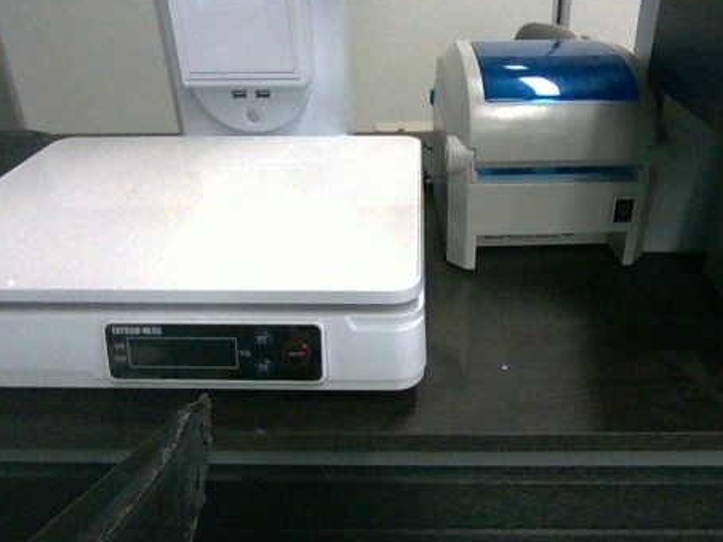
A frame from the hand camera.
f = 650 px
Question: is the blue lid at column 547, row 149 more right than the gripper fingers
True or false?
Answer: true

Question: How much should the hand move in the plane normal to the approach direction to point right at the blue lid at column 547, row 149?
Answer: It's 3.7 in to the right and 4.0 in down in the gripper's frame.

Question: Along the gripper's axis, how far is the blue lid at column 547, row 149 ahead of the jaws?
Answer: Estimated 16.5 in.

